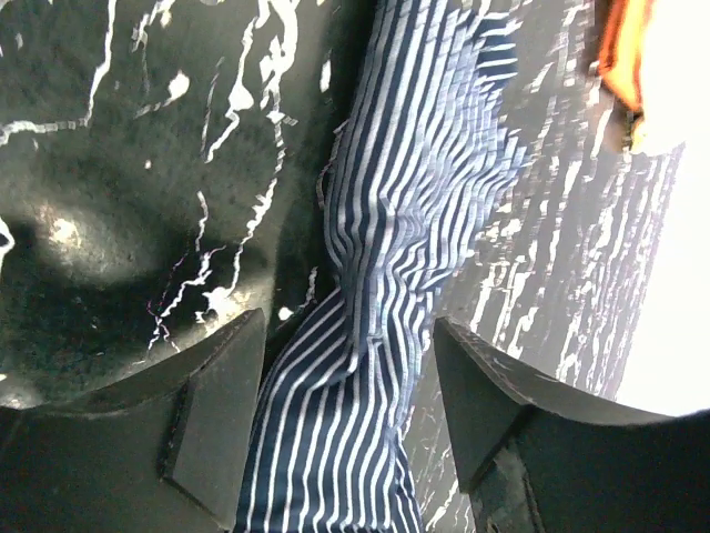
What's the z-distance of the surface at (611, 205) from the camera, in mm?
444 millimeters
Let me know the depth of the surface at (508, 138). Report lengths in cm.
20.9 centimeters
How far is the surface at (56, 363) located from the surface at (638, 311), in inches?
27.6 inches
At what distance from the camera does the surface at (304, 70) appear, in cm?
16.1 centimeters
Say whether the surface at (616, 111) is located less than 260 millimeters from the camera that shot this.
no
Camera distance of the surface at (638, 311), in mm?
620 millimeters
